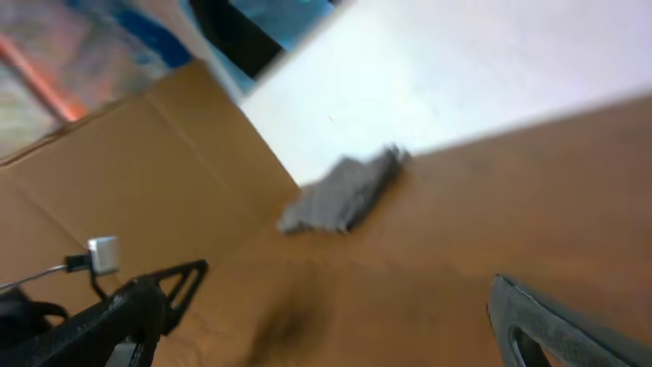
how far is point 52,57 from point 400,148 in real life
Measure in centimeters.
102.7 centimetres.
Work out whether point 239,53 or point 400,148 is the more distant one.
Point 239,53.
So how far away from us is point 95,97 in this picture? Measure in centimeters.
99.0 centimetres.
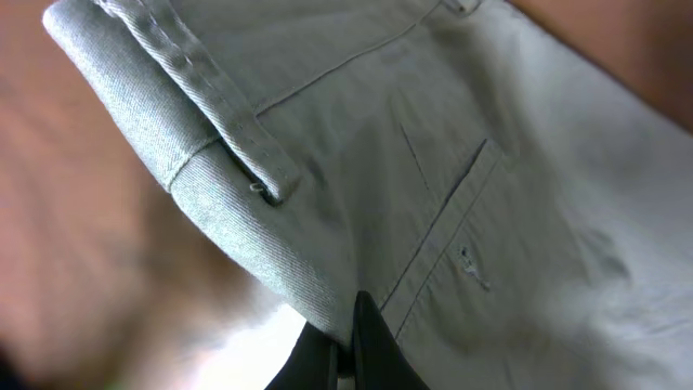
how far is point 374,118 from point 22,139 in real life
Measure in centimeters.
34.1 centimetres.
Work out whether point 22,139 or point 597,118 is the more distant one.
Point 22,139.
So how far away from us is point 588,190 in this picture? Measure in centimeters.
22.2 centimetres.
